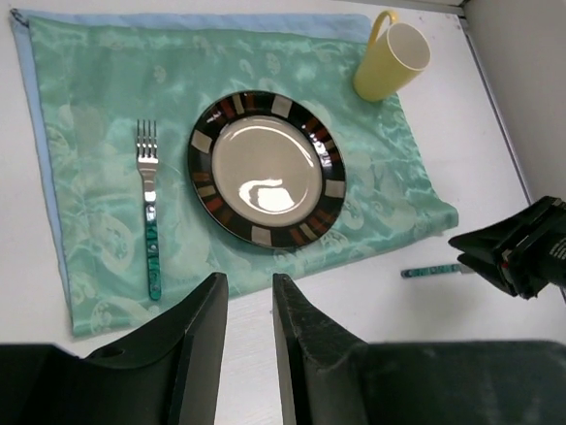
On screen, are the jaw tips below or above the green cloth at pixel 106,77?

In the shot, the jaw tips are below the green cloth at pixel 106,77.

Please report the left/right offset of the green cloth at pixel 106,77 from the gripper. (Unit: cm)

Looks like 18.6 cm left.

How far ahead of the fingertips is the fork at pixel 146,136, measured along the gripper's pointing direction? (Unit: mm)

Close to 309 mm.

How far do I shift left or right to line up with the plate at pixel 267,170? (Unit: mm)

Something like 13 mm right.

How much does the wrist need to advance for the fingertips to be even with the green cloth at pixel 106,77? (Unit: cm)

Something like 36.7 cm.

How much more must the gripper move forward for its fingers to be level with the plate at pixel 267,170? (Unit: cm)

Approximately 31.2 cm.

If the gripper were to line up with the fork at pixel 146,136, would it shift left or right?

Pretty sure it's left.

